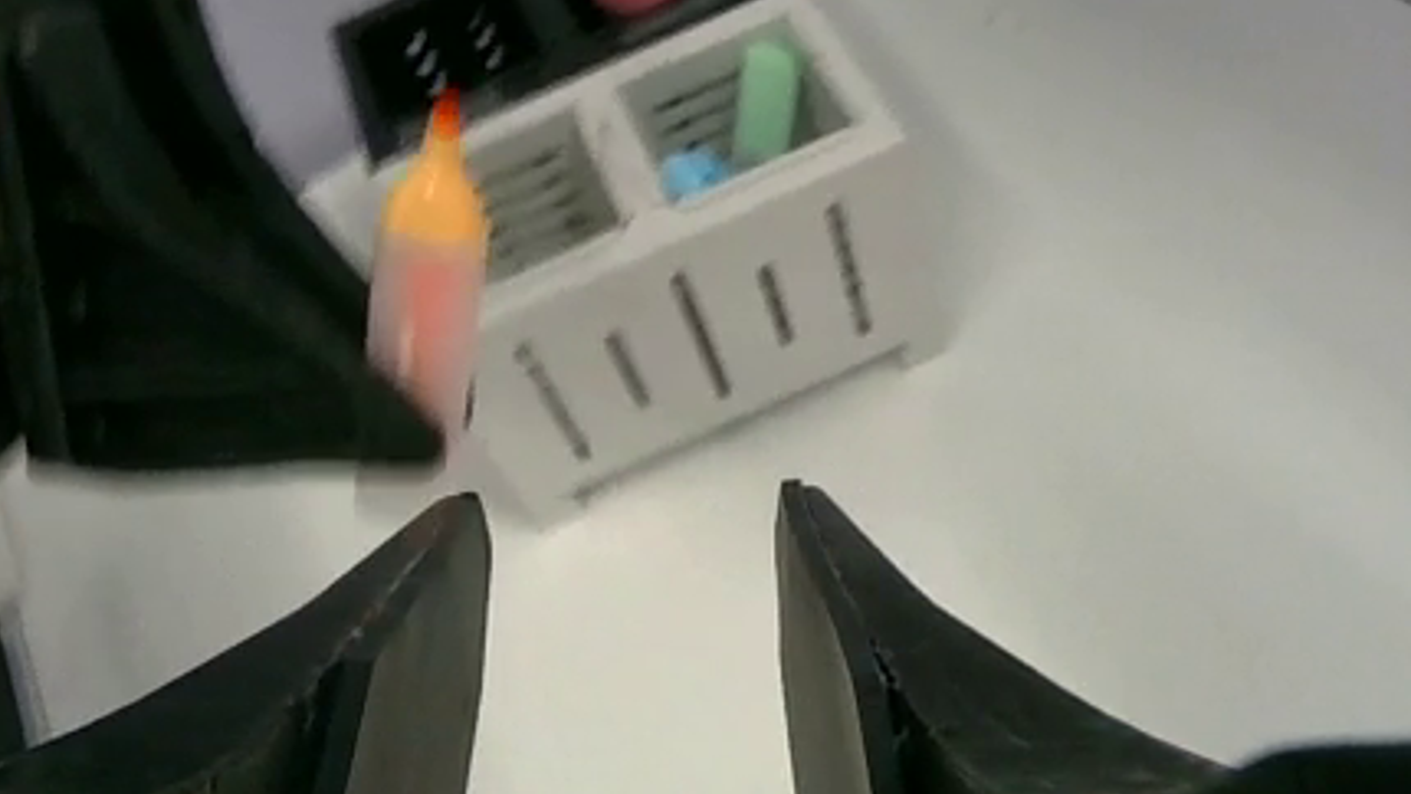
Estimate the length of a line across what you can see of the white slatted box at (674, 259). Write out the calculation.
Actual size ~ 15.1 cm
Opposite edges: (591, 74), (744, 415)
Apparent size = sqrt((744 - 591)**2 + (415 - 74)**2) = 374 px
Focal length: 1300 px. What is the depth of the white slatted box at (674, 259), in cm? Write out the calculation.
Distance = focal length * actual size / apparent size = 1300 * 15.1 / 374 = 52.5 cm
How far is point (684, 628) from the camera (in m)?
0.509
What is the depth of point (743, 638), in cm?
50.0
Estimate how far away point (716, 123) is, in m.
0.537
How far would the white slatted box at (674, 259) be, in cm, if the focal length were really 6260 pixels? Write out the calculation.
Distance = focal length * actual size / apparent size = 6260 * 15.1 / 374 = 252.7 cm
